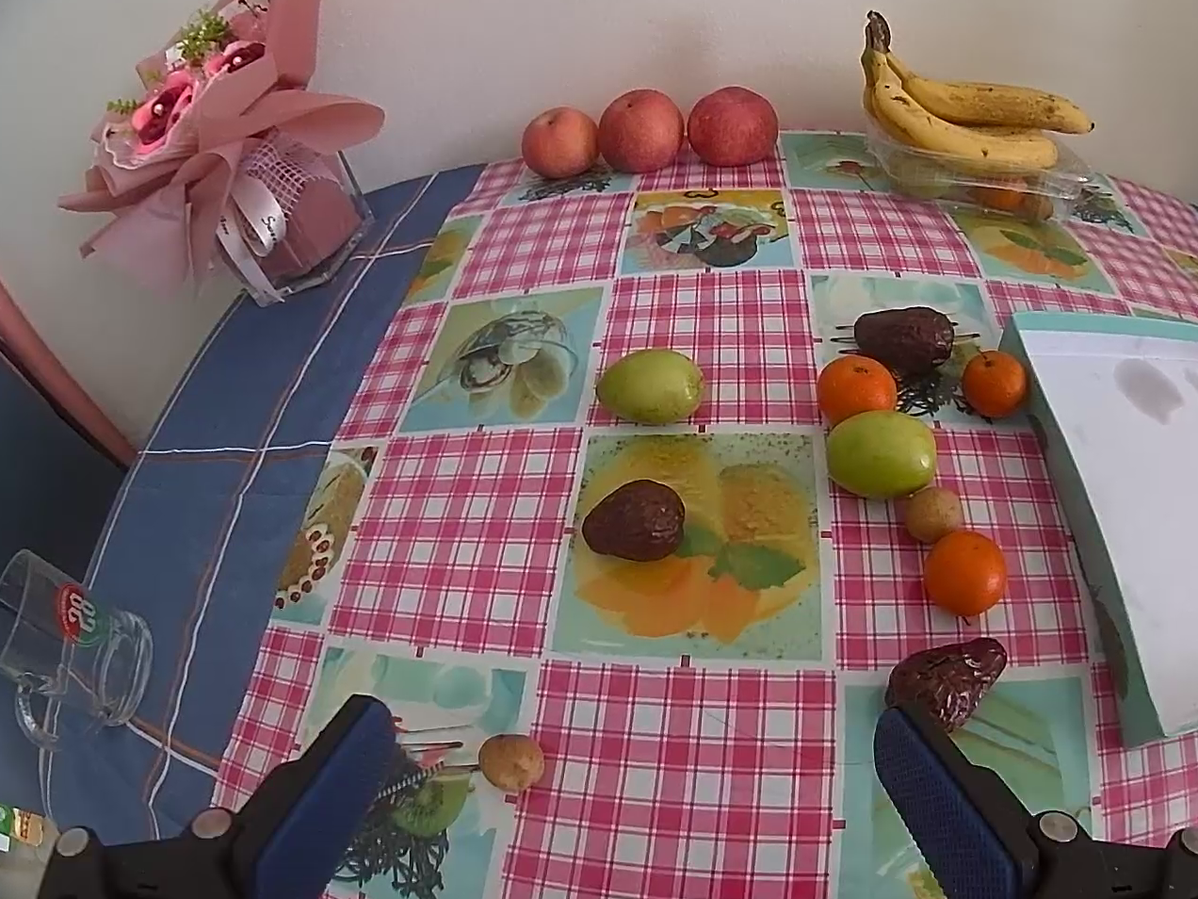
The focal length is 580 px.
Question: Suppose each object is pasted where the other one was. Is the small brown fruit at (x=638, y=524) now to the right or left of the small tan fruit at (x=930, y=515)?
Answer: right

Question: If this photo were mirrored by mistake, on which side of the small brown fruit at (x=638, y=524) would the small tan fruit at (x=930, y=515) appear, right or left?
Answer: left

